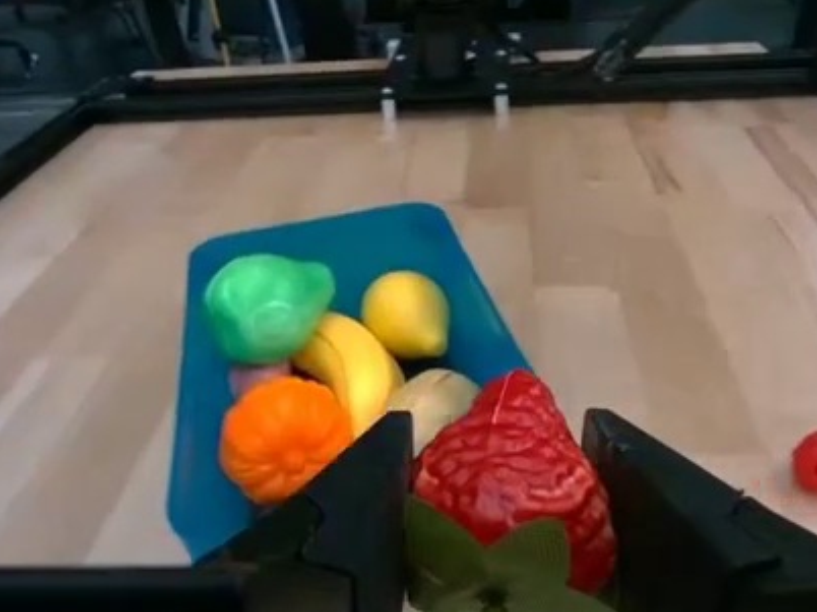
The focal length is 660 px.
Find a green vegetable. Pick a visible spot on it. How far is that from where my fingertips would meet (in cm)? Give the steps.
Where the fingertips would meet: pixel (502, 448), depth ≈ 11.0 cm
Green vegetable: pixel (267, 303), depth ≈ 27.3 cm
Ahead = object depth − fingertip depth = 27.3 − 11.0 = 16.3 cm
Right of the fingertips ≈ -8.2 cm
Down from the fingertips ≈ -3.1 cm
Total distance = √(ahead² + right² + down²) = √(16.3² + (-8.2)² + (-3.1)²) = 18.5 cm
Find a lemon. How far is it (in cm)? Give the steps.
Location: (405, 312)
Opposite edges: (404, 271), (404, 358)
Size in pixels = 358 − 271 = 87 px
Real size ≈ 4.4 cm
Distance from the camera = focal length × real size ÷ size in pixels = 660 × 4.4 ÷ 87 = 33.4 cm
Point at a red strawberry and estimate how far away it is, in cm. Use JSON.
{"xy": [511, 480], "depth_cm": 8.1}
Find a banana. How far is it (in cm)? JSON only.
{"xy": [350, 362], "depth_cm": 28.9}
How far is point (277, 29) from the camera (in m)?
0.93
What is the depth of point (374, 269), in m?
0.34
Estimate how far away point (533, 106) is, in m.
0.63
